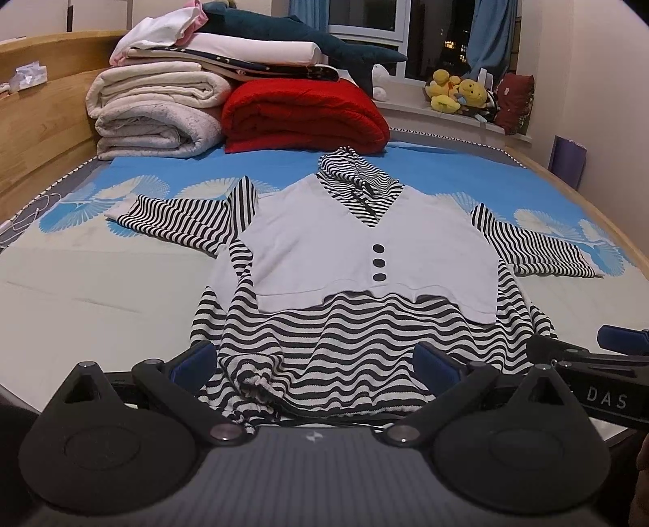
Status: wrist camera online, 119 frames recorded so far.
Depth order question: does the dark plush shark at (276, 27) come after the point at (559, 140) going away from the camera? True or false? False
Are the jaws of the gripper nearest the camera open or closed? The gripper's jaws are open.
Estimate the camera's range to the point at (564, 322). Approximately 39.2 cm
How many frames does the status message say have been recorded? 119 frames
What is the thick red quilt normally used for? It is normally used to keep a person warm while sleeping.
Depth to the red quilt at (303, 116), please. Approximately 89.0 cm
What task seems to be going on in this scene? Someone seems to be folding or arranging a garment with grippers.
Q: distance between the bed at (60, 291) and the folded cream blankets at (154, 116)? Approximately 74.2 cm
